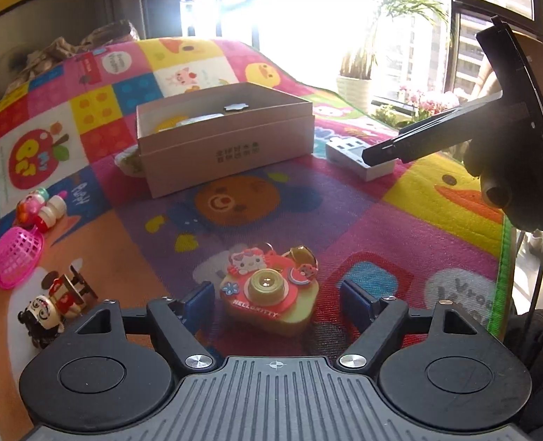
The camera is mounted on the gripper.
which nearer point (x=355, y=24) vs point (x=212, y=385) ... point (x=212, y=385)
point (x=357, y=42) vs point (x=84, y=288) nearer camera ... point (x=84, y=288)
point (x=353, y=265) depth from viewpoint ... 7.1 in
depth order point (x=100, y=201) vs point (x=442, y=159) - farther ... point (x=442, y=159)
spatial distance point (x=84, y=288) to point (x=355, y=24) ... 78.9 in
